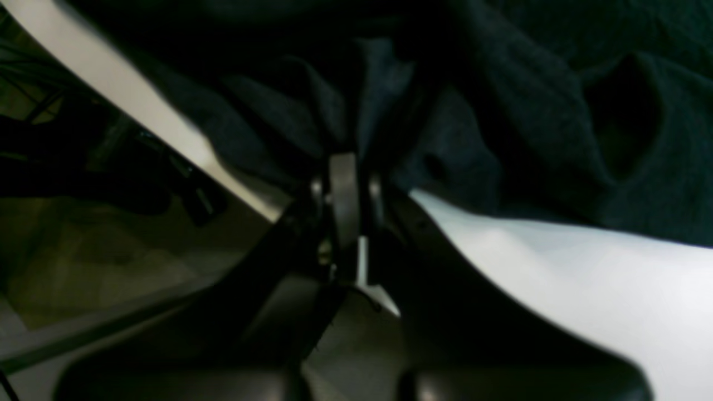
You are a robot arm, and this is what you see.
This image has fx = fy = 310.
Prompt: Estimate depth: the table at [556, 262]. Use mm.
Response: 148

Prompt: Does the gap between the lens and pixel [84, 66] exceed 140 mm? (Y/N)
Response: Y

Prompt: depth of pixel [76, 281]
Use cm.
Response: 110.4

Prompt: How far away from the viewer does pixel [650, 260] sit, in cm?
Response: 14.1

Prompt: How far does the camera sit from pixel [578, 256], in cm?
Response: 14.7

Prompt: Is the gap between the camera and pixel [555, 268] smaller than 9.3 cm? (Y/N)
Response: N

